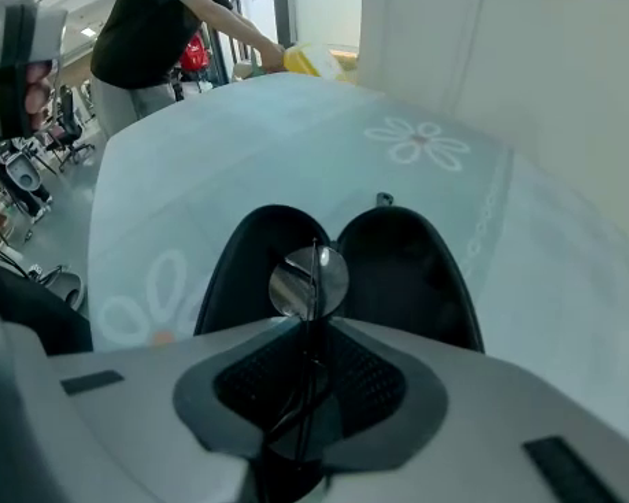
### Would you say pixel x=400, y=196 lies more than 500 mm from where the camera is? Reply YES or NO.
NO

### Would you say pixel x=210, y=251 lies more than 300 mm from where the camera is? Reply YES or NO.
NO

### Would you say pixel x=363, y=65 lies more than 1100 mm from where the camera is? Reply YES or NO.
NO

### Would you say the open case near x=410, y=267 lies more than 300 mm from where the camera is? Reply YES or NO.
NO

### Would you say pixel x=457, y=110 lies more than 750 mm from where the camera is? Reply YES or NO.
NO

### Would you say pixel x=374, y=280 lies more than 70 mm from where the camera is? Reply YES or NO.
YES

